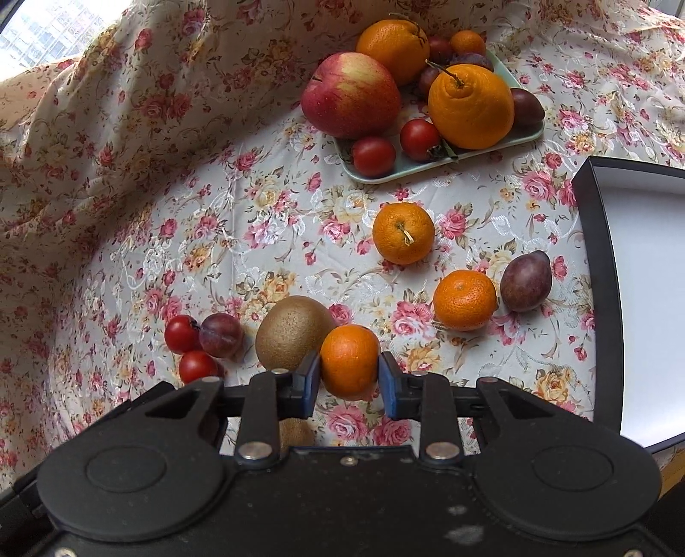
Estimate the camera's range to the surface at <252, 43>.
22.0 centimetres.
How far off is the surface at <568, 477> from whoever took this picture?
4.0 centimetres.
Depth to the surface at <401, 244>, please.
20.1 centimetres.
More than 57 centimetres between the camera and the surface at <196, 330>? Yes or no?
No.
So how far away from us is the surface at <328, 273> in this picture?
24.1 centimetres.
What is the distance between the camera and the surface at <566, 247>?
20.1 centimetres.
Depth reading at the surface at <501, 246>?
21.5 centimetres.
What's the length of the vector from the surface at <501, 246> to the surface at <196, 330>?
25.0 centimetres.
